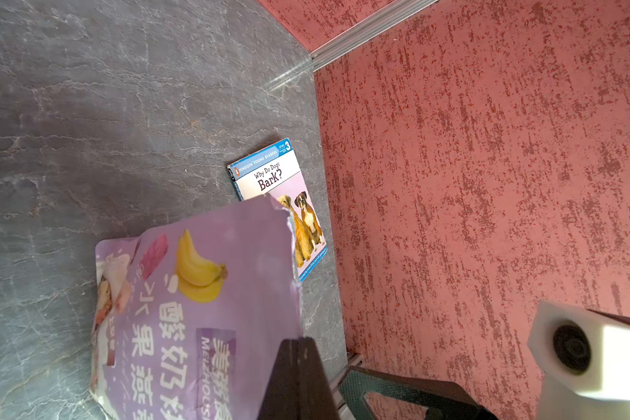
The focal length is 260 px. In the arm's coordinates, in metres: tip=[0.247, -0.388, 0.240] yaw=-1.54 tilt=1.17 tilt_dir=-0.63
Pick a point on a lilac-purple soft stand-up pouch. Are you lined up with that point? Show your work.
Lilac-purple soft stand-up pouch: pixel (198, 305)
Where the gripper would land if lowered straight down: (117, 330)
Error right in the image ≈ -0.009 m (measured parallel to the ground, though from here the point appears right of the landing spot)
Error up in the image ≈ 0.014 m
Image right, in the arm's axes = (cos(yaw), sin(yaw)) = (cos(-1.54), sin(-1.54)) = (0.031, -1.000)
Image up, in the arm's axes = (-sin(yaw), cos(yaw)) = (1.000, 0.031)
Move = error right × image right + error up × image up = -0.009 × (0.031, -1.000) + 0.014 × (1.000, 0.031) = (0.014, 0.009) m
Goal = tip + move = (0.247, -0.388) + (0.014, 0.009) = (0.261, -0.379) m
Distance to move = √(0.014² + 0.009²) = 0.017 m
Lined up (within 0.02 m)? 0.017 < 0.02, so yes
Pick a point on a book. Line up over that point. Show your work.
Book: pixel (268, 172)
Where the gripper would land if lowered straight down: (117, 330)
Error right in the image ≈ 0.212 m
Error up in the image ≈ 0.208 m
Image right, in the arm's axes = (cos(yaw), sin(yaw)) = (cos(-1.54), sin(-1.54)) = (0.031, -1.000)
Image up, in the arm's axes = (-sin(yaw), cos(yaw)) = (1.000, 0.031)
Move = error right × image right + error up × image up = 0.212 × (0.031, -1.000) + 0.208 × (1.000, 0.031) = (0.215, -0.206) m
Goal = tip + move = (0.247, -0.388) + (0.215, -0.206) = (0.462, -0.594) m
Distance to move = √(0.215² + (-0.206)²) = 0.298 m
Already lined up (within 0.02 m)? 0.298 ≥ 0.02, so no
